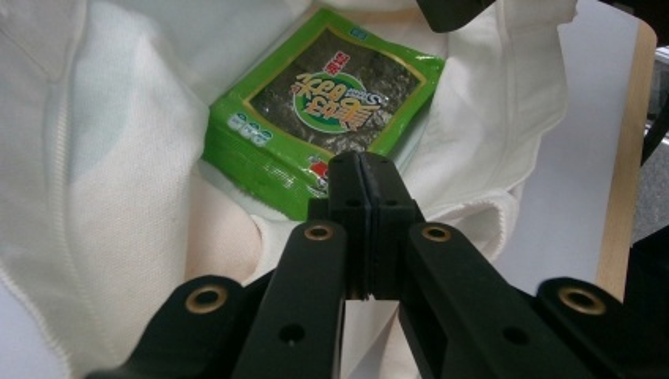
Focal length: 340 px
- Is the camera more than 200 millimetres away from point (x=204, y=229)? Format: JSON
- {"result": false}
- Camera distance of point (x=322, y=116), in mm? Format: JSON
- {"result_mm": 219}
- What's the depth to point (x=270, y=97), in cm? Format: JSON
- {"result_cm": 22.0}
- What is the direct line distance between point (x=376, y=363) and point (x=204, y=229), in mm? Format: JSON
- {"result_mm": 113}
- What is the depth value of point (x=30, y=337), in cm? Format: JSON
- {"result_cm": 16.9}
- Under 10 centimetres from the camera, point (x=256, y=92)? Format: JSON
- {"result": false}
